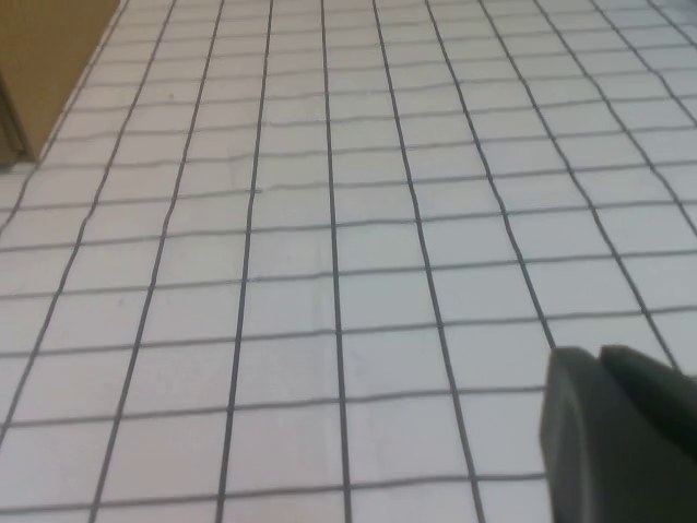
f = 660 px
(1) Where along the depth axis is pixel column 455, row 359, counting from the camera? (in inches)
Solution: 11.4 inches
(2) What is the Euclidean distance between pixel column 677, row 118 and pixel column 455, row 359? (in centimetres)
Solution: 25.5 centimetres
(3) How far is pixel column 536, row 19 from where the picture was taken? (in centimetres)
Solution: 56.2 centimetres
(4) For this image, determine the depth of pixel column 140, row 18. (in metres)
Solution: 0.617 metres
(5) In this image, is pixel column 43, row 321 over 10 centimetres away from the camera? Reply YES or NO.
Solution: YES
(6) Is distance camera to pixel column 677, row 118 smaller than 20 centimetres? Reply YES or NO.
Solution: NO
